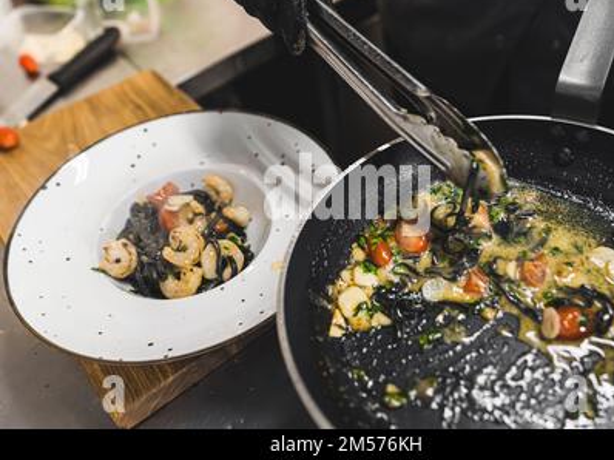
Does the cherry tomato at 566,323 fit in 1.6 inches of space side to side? Yep.
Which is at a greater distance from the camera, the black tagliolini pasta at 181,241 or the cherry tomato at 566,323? The black tagliolini pasta.
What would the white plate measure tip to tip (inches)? About 10.8 inches.
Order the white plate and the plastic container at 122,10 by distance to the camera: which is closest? The white plate.
